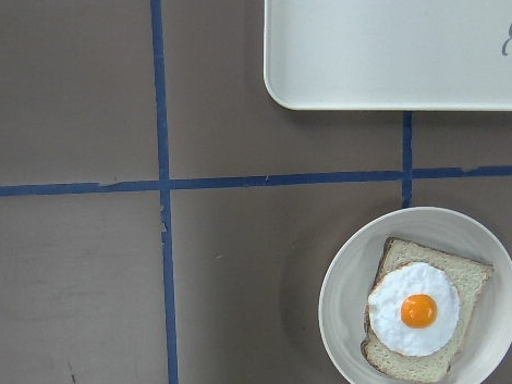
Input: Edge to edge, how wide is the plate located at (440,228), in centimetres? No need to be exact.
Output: 20
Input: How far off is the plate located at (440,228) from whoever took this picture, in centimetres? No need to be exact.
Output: 50
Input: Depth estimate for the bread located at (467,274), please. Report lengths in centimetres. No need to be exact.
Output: 49
